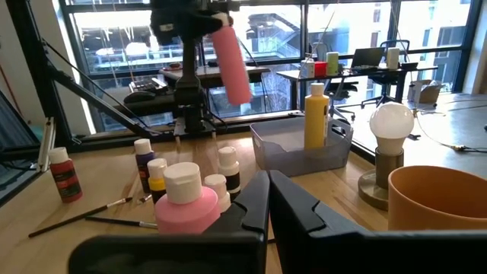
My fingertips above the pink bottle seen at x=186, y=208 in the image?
yes
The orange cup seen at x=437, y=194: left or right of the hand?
right
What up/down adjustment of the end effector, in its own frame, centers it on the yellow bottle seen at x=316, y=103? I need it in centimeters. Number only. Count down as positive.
4.9
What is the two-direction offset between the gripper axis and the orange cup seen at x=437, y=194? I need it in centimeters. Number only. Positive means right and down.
[17.9, 8.4]
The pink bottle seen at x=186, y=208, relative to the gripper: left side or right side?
left
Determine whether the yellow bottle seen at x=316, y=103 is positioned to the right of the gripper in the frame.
yes
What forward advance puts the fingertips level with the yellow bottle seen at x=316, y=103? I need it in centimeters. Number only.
37.8
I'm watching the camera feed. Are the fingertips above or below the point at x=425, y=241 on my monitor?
above
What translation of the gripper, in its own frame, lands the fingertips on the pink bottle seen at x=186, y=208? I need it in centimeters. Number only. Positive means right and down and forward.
[-5.6, 5.6, 5.6]
